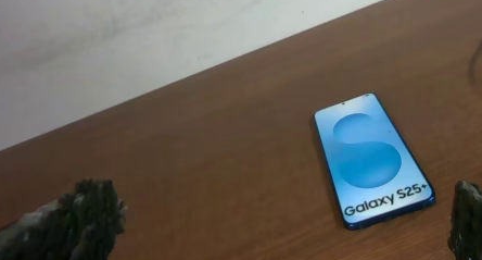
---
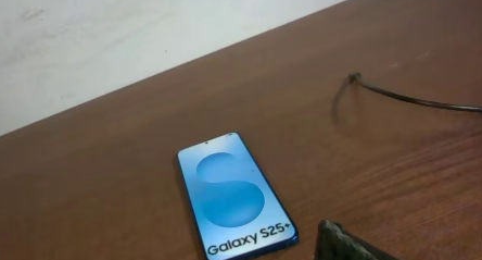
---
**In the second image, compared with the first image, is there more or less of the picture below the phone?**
less

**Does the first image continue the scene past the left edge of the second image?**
yes

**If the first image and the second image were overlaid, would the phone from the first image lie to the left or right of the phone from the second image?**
right

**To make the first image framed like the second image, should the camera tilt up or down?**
up

